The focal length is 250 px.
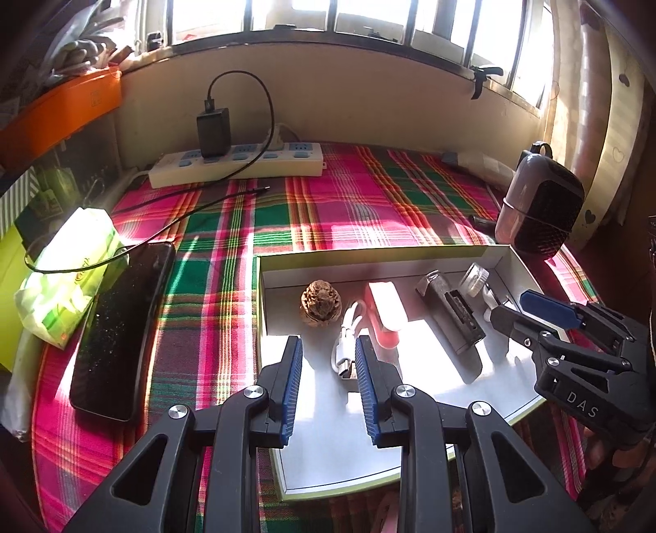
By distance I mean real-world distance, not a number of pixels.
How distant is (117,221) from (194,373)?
24.7cm

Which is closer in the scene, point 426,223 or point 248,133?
point 426,223

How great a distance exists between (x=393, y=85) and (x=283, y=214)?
339 millimetres

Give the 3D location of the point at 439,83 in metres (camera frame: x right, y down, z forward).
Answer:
(0.214, -0.373, 0.340)

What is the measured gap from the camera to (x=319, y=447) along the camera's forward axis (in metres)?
0.121

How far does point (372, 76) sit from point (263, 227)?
0.346 m

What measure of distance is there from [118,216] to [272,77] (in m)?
0.321

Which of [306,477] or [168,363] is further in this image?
[168,363]

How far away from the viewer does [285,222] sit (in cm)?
24.8

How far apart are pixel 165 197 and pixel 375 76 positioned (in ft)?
1.288

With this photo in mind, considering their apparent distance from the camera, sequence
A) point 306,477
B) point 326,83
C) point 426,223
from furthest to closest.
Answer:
point 326,83
point 426,223
point 306,477

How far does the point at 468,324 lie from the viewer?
16.2cm

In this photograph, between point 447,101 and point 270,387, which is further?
point 447,101

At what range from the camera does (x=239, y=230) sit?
237 mm

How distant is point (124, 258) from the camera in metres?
0.192

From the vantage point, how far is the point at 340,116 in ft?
1.272

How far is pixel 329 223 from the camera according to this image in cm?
25.3

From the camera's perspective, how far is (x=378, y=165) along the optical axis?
376mm

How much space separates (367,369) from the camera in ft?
0.311

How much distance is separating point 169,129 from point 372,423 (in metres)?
0.506

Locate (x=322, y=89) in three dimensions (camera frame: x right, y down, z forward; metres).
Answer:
(-0.009, -0.324, 0.346)

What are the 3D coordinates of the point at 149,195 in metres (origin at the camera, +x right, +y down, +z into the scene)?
(-0.253, -0.118, 0.278)

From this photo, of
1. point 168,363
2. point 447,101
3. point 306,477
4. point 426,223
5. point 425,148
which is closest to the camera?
point 306,477
